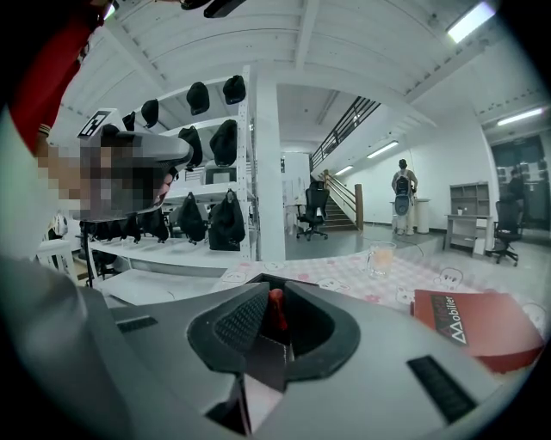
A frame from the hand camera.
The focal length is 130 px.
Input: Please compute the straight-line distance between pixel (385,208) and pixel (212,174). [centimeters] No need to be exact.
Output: 473 cm
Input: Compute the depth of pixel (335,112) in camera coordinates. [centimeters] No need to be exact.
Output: 354 cm
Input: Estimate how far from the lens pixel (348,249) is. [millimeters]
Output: 1904 mm
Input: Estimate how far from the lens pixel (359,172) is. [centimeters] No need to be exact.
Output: 448 cm
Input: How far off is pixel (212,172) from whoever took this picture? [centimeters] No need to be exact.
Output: 86 cm
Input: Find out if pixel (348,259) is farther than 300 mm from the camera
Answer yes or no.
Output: Yes
